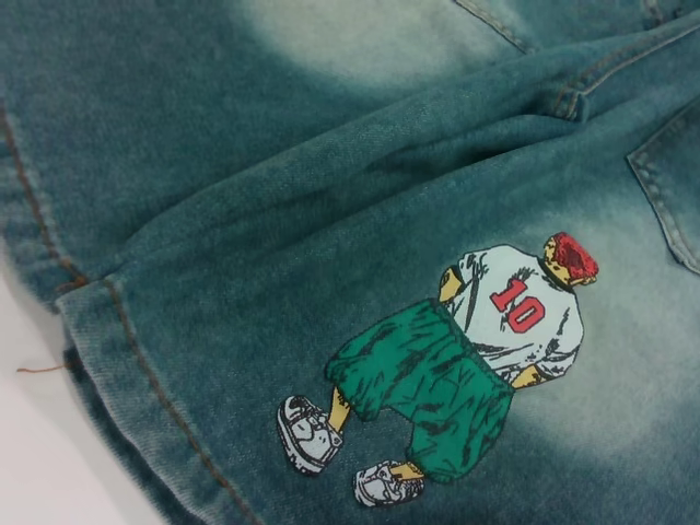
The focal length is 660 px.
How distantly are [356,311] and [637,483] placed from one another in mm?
119

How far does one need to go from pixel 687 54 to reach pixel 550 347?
0.202 m

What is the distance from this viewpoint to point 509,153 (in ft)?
0.944

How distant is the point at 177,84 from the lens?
271mm

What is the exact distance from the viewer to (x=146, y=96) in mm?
263

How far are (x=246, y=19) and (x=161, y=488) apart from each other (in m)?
0.206

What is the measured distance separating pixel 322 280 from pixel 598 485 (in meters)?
0.122

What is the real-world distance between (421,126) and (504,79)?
0.054m

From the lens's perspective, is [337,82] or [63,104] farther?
[337,82]

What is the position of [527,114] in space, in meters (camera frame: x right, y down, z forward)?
(0.082, -0.067, 0.298)

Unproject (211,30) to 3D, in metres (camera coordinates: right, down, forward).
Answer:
(-0.057, -0.102, 0.292)

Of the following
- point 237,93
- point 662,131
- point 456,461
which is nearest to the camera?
point 456,461

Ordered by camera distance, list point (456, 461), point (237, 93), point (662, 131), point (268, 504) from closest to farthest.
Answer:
point (268, 504) → point (456, 461) → point (237, 93) → point (662, 131)

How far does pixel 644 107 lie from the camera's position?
0.332 meters

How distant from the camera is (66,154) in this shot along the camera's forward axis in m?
0.239

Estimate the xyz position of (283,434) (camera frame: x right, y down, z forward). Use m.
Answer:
(-0.019, 0.054, 0.211)

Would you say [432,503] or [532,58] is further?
[532,58]

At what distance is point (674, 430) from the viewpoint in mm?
261

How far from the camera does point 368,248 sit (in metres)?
0.251

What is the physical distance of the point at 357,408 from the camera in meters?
0.223

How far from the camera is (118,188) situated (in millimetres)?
238

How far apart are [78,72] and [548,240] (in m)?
0.203

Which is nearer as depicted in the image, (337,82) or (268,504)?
(268,504)
